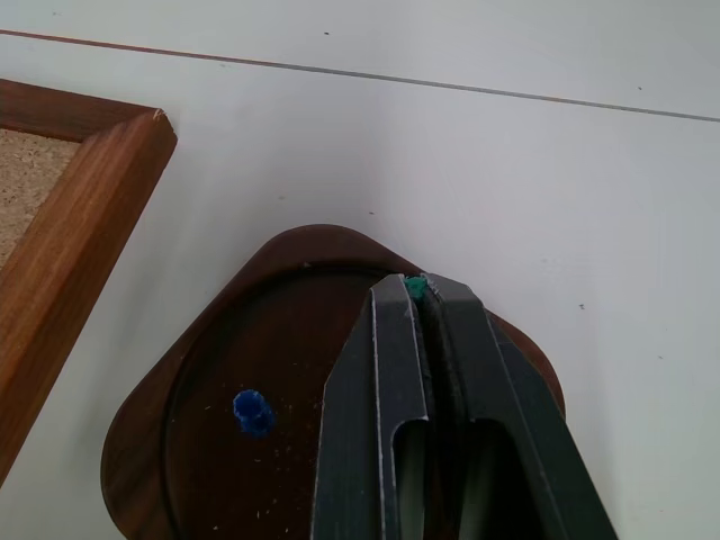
depth reading for the blue pushpin @ (254, 413) ... 93 millimetres
estimated depth of the green pushpin @ (415, 287) ... 90 millimetres
farther from camera (the spot at pixel (207, 422) vs the spot at pixel (41, 225)) ... the spot at pixel (41, 225)
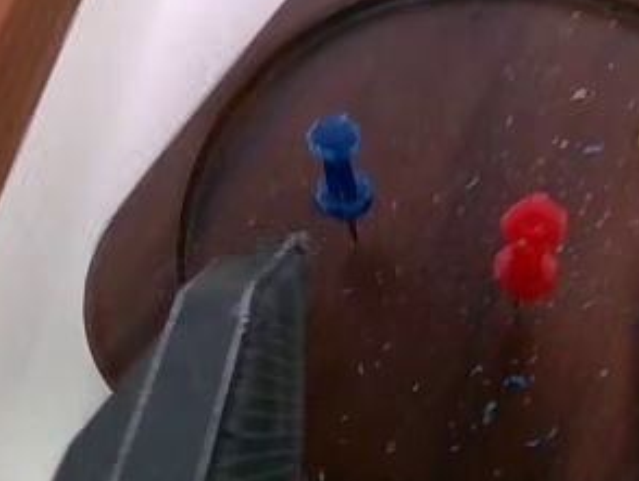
depth reading for the blue pin @ (333, 166) ... 102 millimetres
estimated depth of the spot at pixel (124, 231) ... 122 millimetres
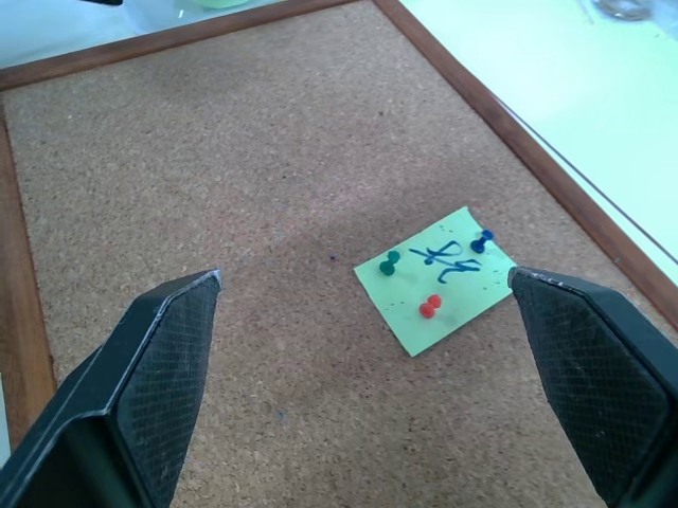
depth reading for the note @ (436, 276) ... 205 millimetres
estimated depth of the spot at pixel (160, 373) ... 68 millimetres
